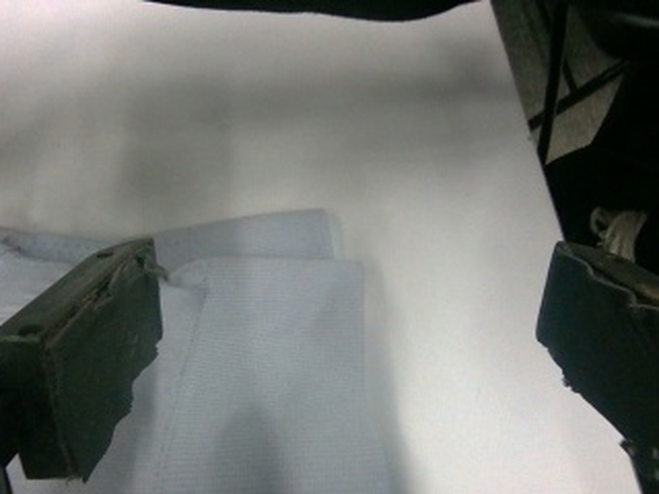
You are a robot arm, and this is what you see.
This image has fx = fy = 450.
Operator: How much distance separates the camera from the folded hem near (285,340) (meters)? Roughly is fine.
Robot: It's 0.17 m away.
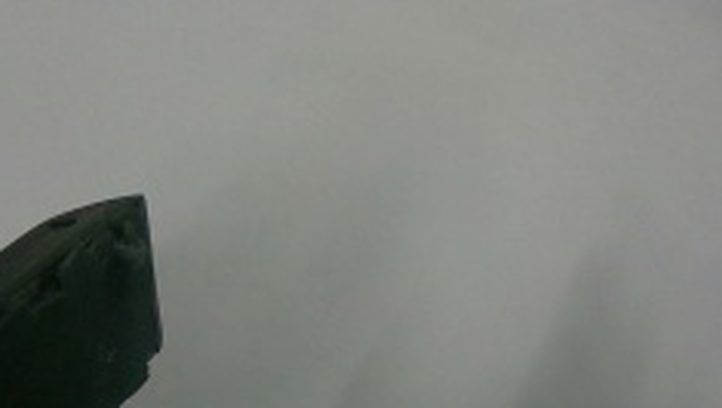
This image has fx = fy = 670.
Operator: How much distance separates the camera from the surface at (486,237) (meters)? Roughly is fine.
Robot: It's 0.16 m away.
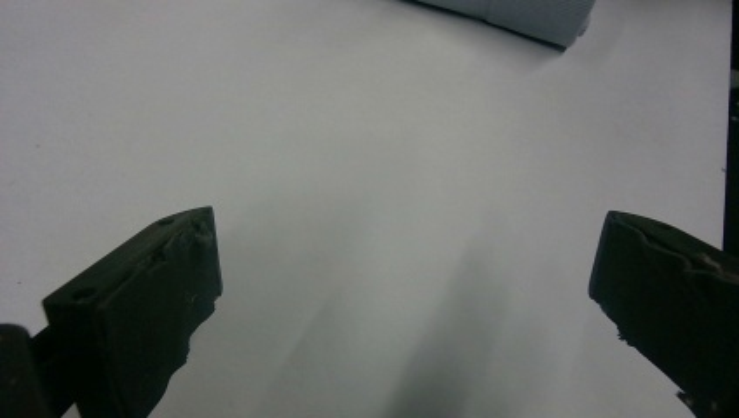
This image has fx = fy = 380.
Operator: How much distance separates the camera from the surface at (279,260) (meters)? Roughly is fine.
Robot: It's 0.15 m away.
